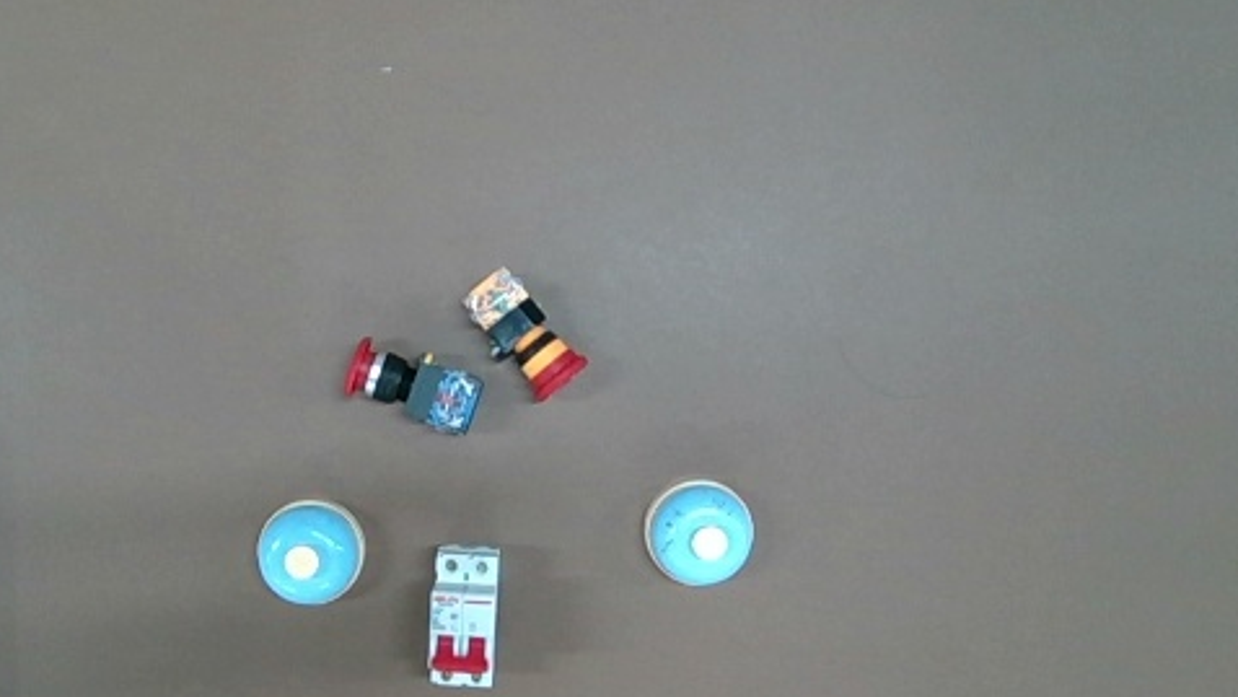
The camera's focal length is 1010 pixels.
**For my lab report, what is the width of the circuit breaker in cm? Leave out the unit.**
3.7

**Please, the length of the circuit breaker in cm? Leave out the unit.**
7.8

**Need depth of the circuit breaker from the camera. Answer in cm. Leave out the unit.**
55.3

